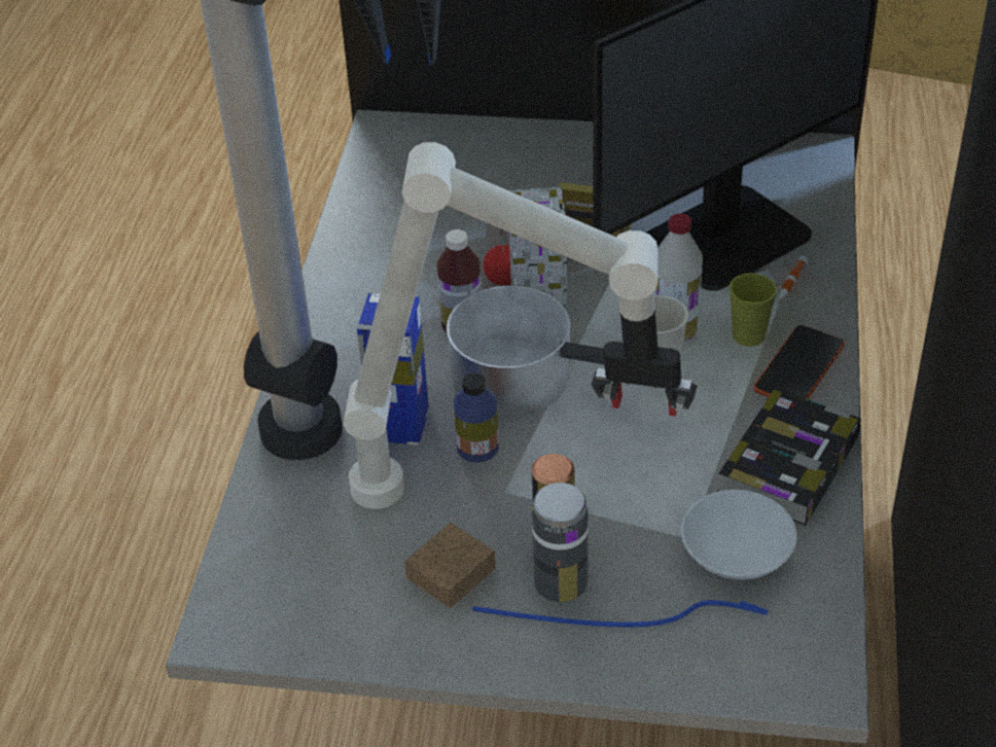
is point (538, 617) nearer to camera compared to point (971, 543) yes
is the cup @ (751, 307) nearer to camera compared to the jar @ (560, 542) no
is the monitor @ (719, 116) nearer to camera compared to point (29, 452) yes
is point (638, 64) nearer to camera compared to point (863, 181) yes
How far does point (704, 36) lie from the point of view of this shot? 7.5 feet
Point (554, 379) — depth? 7.6 feet
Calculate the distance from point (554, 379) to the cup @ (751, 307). 1.0 feet
